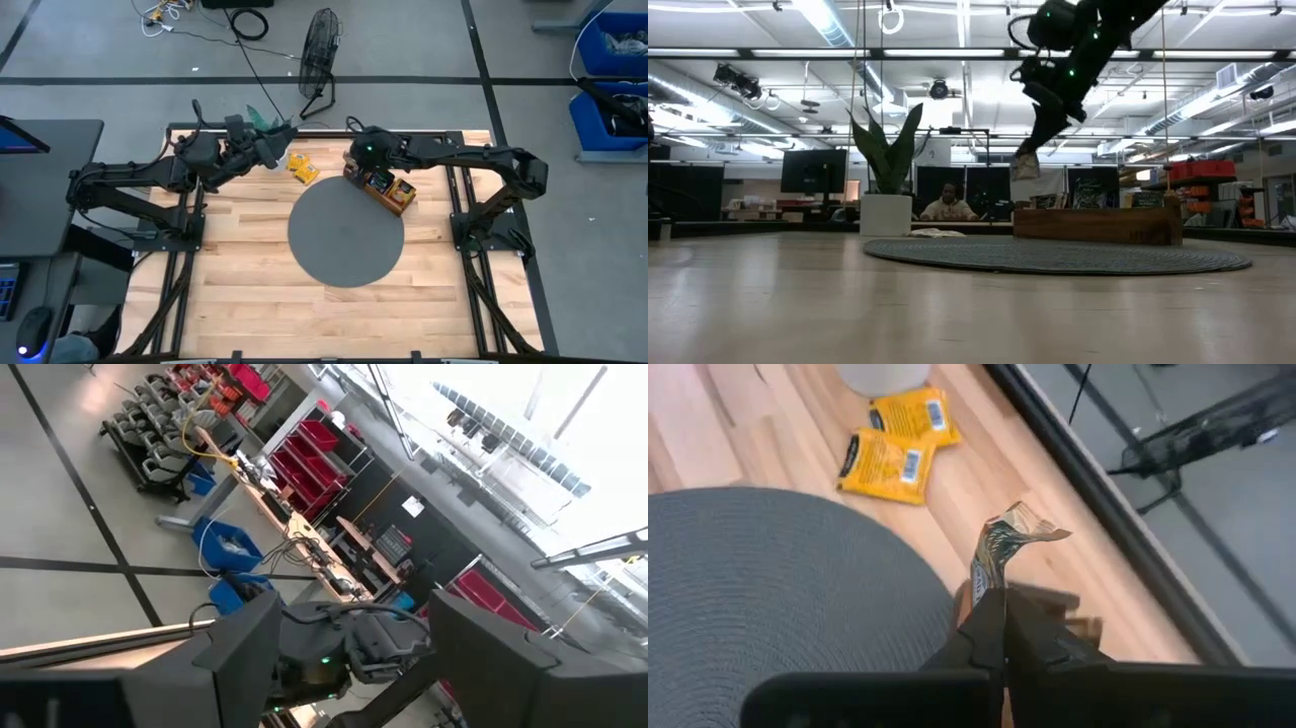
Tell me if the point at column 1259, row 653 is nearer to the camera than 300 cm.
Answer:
Yes
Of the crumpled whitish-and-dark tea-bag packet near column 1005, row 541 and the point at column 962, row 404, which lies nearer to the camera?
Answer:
The crumpled whitish-and-dark tea-bag packet near column 1005, row 541 is the nearer one.
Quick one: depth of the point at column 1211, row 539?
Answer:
Somewhere near 134.8 cm.
